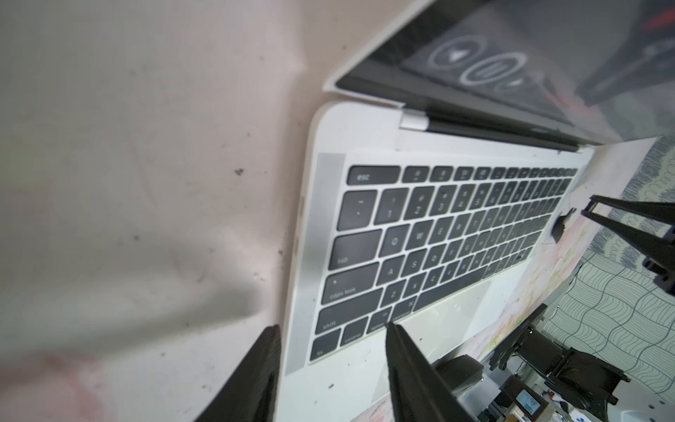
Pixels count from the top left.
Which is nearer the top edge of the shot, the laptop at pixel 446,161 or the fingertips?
The laptop at pixel 446,161.
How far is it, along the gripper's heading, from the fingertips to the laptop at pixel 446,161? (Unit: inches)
1.6 inches.
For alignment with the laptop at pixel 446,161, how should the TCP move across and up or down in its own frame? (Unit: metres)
Right 0.050 metres, up 0.057 metres.
